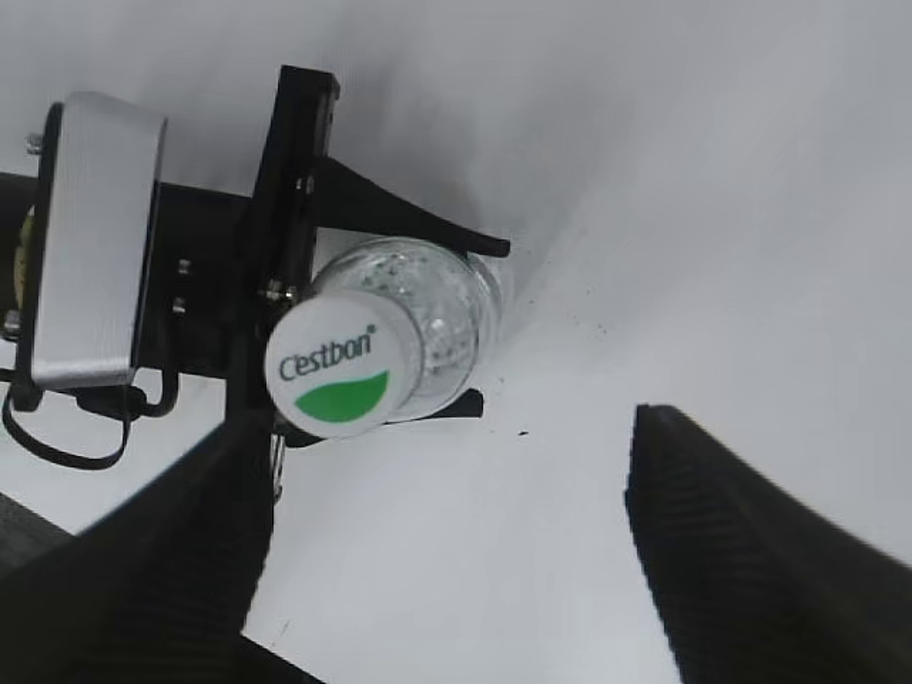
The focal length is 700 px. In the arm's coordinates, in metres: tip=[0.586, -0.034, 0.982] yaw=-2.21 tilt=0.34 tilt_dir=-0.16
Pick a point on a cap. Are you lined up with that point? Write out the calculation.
Cap: at (339, 374)
Spot straight below the gripper: (513, 315)
Gap right in the picture ≈ -0.028 m
Gap up in the picture ≈ 0.009 m, after correcting for the viewing angle (in raw pixels, the point is below the landing spot)
Picture right, in the arm's axes = (cos(yaw), sin(yaw)) = (cos(-2.21), sin(-2.21)) = (-0.597, -0.803)
Picture up, in the arm's axes = (-sin(yaw), cos(yaw)) = (0.803, -0.597)
Move = gap right × picture right + gap up × picture up = -0.028 × (-0.597, -0.803) + 0.009 × (0.803, -0.597) = (0.024, 0.017) m
Target = tip + move = (0.586, -0.034) + (0.024, 0.017) = (0.610, -0.017) m
Length of the move = √(0.024² + 0.017²) = 0.029 m
Lined up (within 0.02 m)? 0.029 ≥ 0.02, so no
